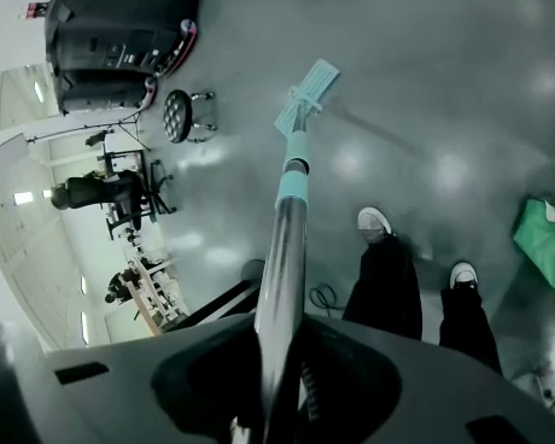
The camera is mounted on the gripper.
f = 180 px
| estimated depth of the spot at (179, 76) | 119.0cm |
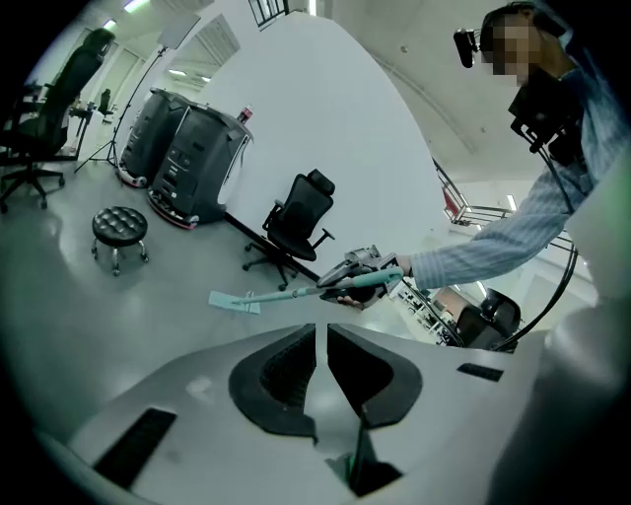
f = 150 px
| estimated depth of the spot at (193, 227) | 118.7cm |
